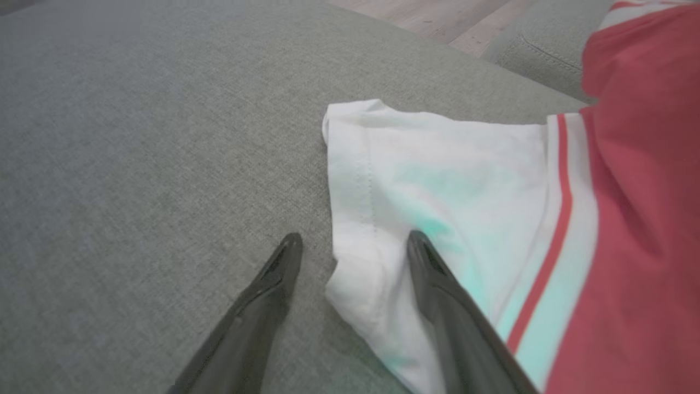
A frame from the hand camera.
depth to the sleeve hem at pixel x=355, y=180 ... 11.5 centimetres
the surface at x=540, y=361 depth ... 8.1 centimetres
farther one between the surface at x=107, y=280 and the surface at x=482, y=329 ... The surface at x=107, y=280
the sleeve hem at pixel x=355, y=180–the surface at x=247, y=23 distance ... 18.6 centimetres
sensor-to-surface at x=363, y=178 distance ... 11.5 centimetres
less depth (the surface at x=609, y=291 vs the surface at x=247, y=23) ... The surface at x=609, y=291
